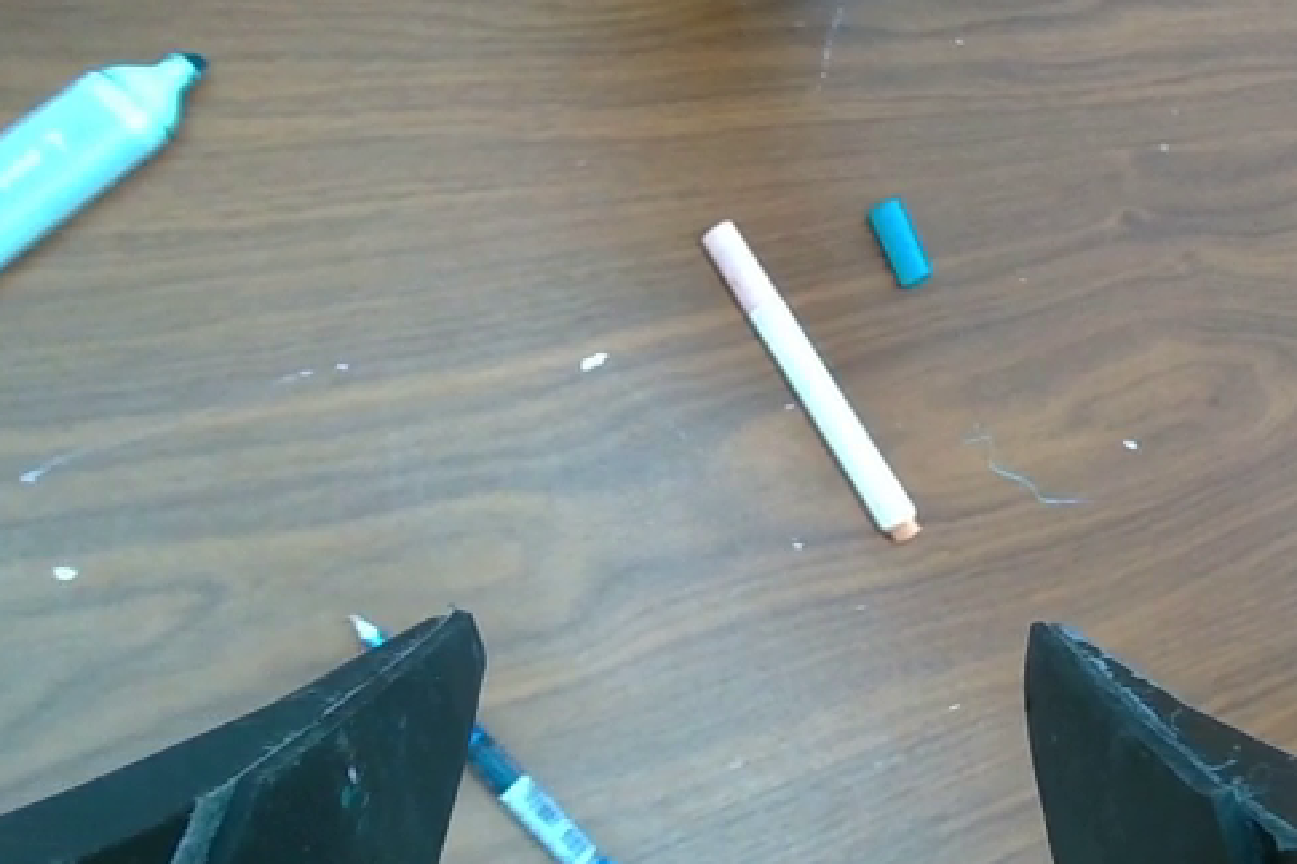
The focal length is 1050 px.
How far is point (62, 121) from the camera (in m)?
0.266
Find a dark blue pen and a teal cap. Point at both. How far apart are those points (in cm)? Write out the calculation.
Dark blue pen: pixel (552, 830), depth ≈ 28.8 cm
Teal cap: pixel (899, 242), depth ≈ 37.4 cm
Offset across the image ≈ 20.9 cm
Depth offset = 37.4 − 28.8 = 8.6 cm
Distance = √(offset across the image² + depth offset²) = √(20.9² + 8.6²) = 22.6 cm
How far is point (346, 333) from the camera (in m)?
0.298
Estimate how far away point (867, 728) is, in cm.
34.2
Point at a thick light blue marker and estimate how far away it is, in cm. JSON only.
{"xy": [41, 167], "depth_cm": 26.2}
